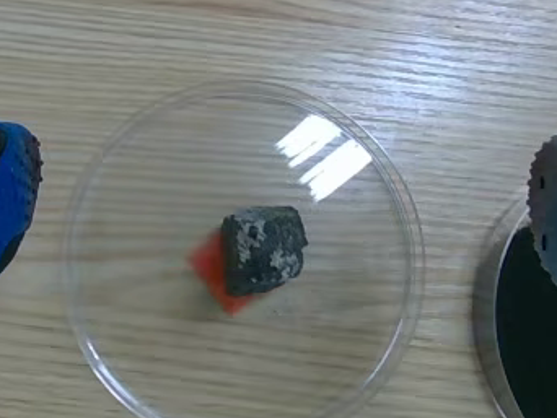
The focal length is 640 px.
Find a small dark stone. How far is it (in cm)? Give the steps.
Location: (263, 238)
Edge pixels: (261, 206), (268, 289)
Span in pixels = √((268 − 261)² + (289 − 206)²) = 83 px
Actual span ≈ 2.0 cm
Distance = focal length × actual span ÷ span in pixels = 640 × 2.0 ÷ 83 = 15.4 cm
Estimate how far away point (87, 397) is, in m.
0.16
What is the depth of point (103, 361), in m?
0.16
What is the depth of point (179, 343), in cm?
16.6
